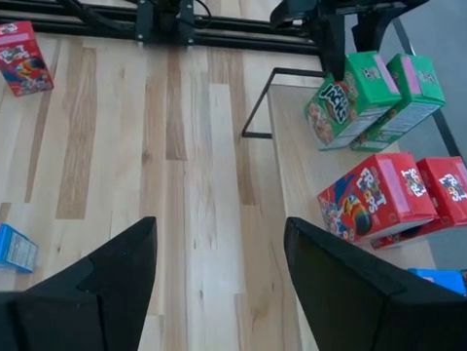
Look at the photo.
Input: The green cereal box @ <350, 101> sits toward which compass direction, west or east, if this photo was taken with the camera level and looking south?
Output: West.
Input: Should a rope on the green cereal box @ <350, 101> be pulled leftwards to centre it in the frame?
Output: Yes.
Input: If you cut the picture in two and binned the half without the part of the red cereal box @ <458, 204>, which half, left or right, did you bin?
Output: Left.
